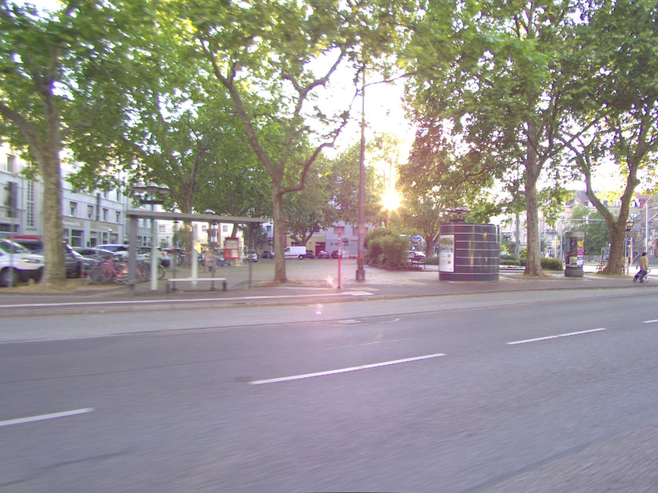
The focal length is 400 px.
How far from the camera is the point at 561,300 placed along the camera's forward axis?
508 inches

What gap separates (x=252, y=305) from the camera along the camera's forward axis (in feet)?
38.4

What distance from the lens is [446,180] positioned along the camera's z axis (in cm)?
2725

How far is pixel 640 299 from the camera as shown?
13.1 meters

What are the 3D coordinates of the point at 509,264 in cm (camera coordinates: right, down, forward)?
(1414, 138, 3081)

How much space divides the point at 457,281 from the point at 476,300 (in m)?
5.46

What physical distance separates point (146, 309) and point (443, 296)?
948cm

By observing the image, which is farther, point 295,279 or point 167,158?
point 167,158

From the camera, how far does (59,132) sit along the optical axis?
49.3 feet

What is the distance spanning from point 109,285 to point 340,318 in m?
9.76

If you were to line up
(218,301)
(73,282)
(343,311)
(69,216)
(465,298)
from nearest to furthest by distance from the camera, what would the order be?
(343,311), (218,301), (465,298), (73,282), (69,216)

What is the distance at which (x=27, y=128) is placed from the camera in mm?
14134

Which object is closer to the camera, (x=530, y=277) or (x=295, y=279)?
(x=295, y=279)

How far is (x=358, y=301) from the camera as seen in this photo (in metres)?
12.7

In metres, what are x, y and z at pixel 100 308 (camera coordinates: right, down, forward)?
(-5.69, 1.49, 10.51)

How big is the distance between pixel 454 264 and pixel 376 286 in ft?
17.0

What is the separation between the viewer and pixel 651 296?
559 inches

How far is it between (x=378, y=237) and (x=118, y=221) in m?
44.9

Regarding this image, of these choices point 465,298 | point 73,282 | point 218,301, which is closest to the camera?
point 218,301

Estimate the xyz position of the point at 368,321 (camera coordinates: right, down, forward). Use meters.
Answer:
(0.93, 1.67, 9.28)

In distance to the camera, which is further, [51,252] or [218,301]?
[51,252]

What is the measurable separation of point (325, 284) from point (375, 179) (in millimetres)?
51627

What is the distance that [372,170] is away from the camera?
76858 millimetres
